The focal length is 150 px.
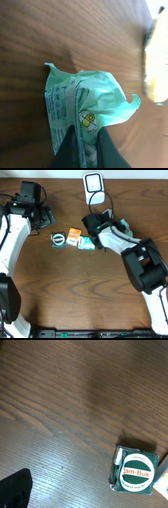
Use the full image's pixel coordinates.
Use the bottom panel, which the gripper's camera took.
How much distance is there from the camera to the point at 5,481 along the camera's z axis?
0.080 metres

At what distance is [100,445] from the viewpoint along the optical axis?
0.237 m

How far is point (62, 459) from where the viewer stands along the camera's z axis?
0.241 metres

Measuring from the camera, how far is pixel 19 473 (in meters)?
0.090

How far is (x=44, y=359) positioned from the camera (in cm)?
23.6

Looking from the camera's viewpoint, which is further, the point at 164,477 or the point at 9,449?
the point at 9,449

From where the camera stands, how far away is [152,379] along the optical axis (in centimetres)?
22.9

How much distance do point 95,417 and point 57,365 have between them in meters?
0.098

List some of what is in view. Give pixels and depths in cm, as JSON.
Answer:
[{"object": "green Zam-Buk box", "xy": [136, 472], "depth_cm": 20.7}]

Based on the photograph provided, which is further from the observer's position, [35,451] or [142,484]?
[35,451]

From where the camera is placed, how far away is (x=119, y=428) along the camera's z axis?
9.24 inches

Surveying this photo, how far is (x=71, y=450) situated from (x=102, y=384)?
11.3 centimetres

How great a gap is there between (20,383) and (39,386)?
28 mm

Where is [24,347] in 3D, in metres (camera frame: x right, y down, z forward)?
(-0.087, -0.113, 0.237)

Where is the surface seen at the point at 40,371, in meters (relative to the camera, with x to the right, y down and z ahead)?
(-0.064, -0.080, 0.237)

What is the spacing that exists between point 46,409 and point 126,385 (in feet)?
0.421

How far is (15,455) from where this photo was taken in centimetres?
24.4
